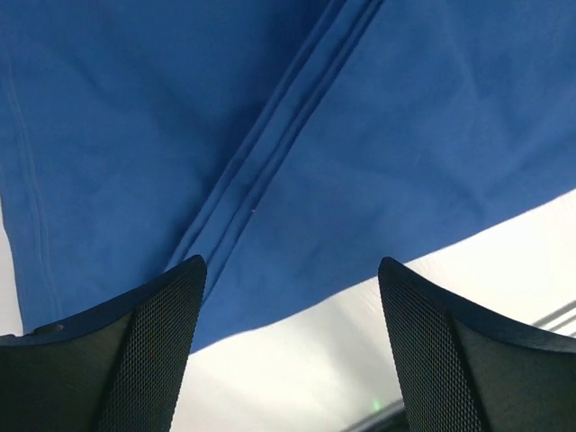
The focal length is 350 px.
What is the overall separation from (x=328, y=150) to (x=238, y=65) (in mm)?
84

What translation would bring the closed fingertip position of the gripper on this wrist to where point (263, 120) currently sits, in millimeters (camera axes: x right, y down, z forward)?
(-19, -85, 83)

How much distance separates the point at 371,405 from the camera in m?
0.410

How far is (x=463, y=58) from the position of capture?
0.229 metres

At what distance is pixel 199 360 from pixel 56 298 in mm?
135

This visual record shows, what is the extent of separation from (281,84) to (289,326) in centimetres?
21.3

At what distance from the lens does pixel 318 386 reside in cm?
37.7

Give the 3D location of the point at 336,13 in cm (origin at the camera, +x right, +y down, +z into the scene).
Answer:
(2.5, -12.1, 20.6)

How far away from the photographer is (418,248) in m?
0.304

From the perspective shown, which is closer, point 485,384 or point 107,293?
point 485,384

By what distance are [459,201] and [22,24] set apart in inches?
12.33

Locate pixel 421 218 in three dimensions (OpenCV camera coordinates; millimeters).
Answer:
(106, 0, 292)

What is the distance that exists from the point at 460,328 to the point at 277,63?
188 mm

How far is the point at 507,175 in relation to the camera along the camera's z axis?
28.4 centimetres

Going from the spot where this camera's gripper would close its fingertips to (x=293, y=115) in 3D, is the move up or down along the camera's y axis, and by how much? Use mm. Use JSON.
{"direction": "up", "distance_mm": 89}

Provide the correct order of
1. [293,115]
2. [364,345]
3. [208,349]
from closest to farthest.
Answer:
[293,115], [208,349], [364,345]

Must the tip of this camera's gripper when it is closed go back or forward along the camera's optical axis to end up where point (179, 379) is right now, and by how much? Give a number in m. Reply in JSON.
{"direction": "back", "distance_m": 0.028}

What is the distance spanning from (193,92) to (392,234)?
18.8 cm

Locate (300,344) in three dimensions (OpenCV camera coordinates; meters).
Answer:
(0.006, 0.122, 0.340)

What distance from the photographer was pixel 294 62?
21.7 cm

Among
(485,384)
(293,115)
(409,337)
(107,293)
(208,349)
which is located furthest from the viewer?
(208,349)

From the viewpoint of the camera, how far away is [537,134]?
270 millimetres

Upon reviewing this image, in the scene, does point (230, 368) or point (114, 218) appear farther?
point (230, 368)

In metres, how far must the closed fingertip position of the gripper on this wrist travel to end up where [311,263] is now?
0.145

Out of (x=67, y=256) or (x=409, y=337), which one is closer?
(x=409, y=337)

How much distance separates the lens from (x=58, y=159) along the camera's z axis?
0.221m

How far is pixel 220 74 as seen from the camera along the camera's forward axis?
0.698 ft
